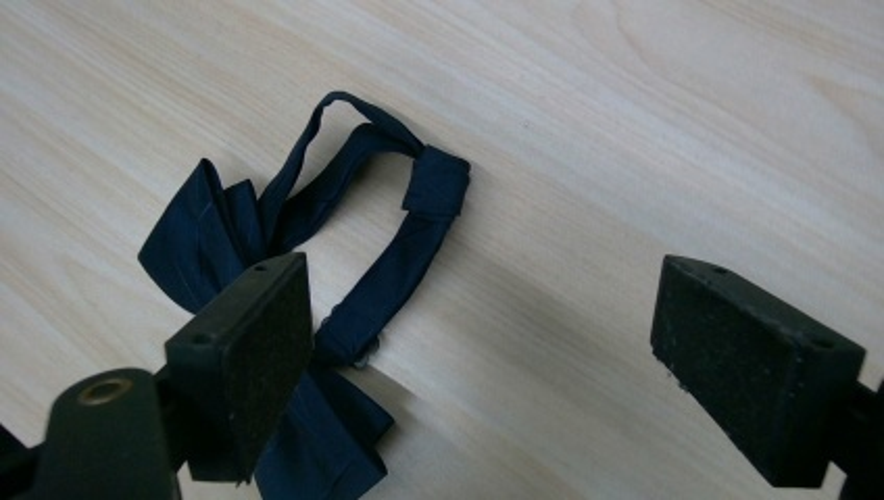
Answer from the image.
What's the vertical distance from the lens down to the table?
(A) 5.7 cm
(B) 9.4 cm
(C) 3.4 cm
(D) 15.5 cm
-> (D)
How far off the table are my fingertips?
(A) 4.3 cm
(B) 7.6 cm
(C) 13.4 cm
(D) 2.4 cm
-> (A)
